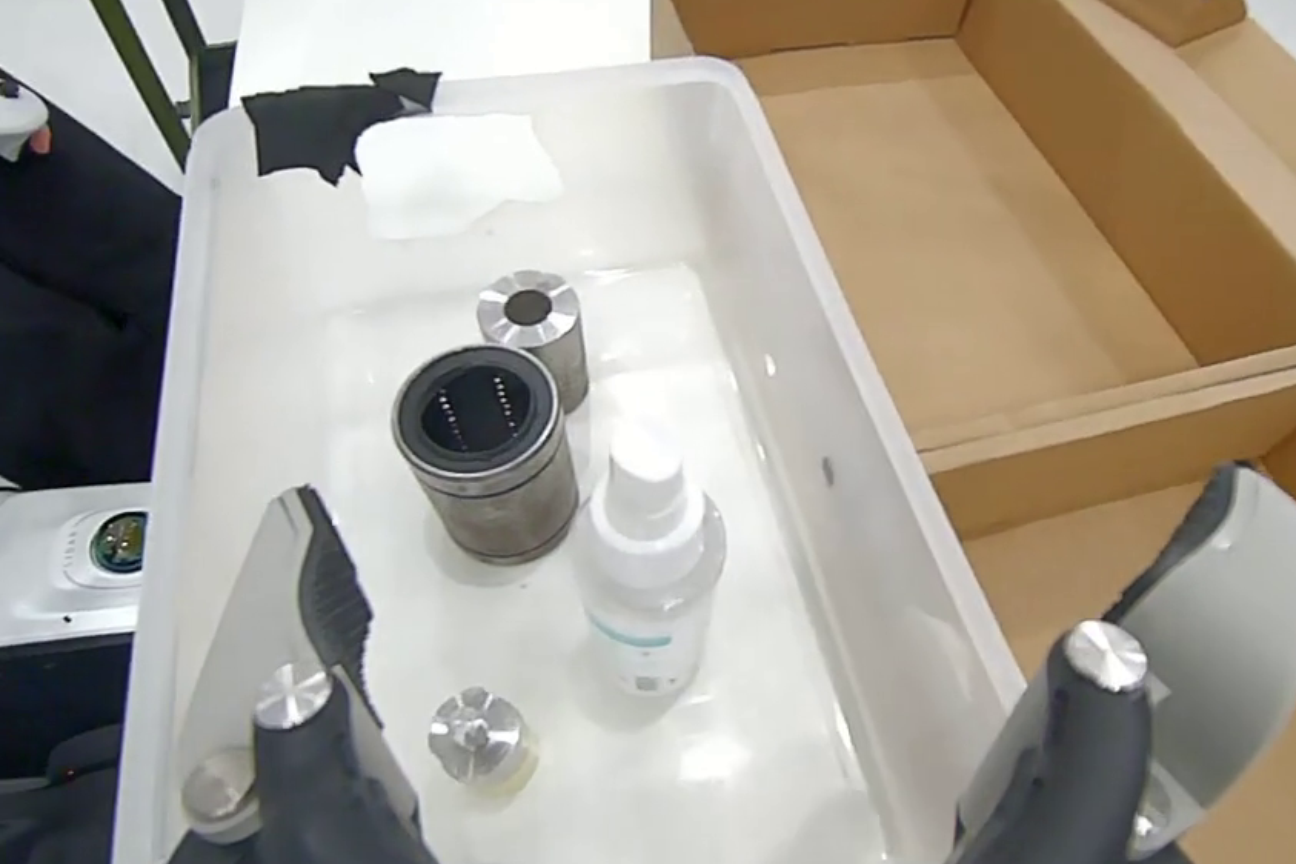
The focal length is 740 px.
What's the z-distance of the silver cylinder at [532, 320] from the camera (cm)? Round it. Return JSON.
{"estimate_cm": 27}
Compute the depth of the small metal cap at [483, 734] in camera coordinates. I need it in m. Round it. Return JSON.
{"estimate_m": 0.20}
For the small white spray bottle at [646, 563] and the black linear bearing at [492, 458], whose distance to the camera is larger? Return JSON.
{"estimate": "black linear bearing"}
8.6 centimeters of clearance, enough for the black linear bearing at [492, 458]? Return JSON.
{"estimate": true}
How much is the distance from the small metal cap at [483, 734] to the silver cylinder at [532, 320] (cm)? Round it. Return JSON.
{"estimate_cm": 14}
